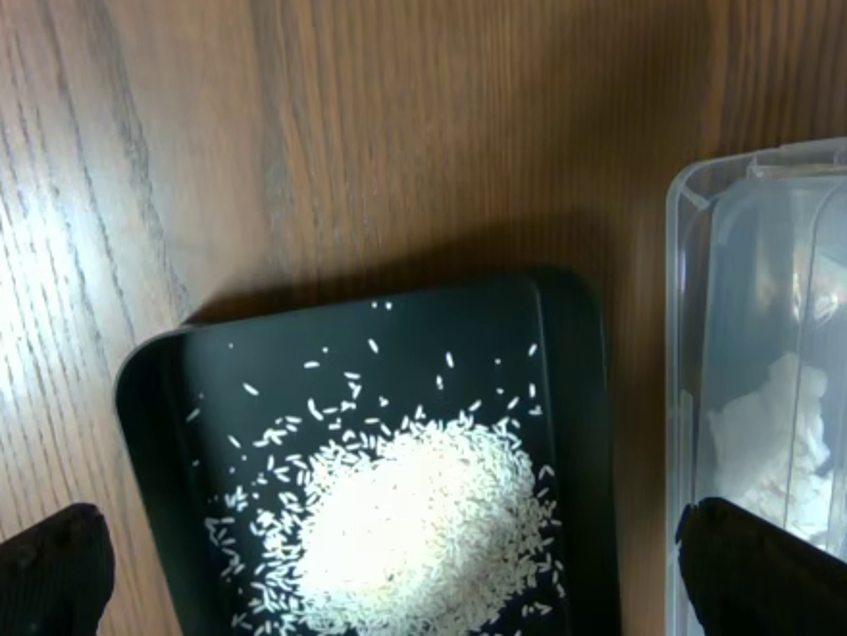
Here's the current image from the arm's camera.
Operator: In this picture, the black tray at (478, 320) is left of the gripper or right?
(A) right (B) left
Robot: A
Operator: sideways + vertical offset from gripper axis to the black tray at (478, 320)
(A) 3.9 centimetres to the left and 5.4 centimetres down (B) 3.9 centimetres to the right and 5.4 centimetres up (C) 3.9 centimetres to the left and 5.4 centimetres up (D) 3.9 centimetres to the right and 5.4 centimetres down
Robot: D
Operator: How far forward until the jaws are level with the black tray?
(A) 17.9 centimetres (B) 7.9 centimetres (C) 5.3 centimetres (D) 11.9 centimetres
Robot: A
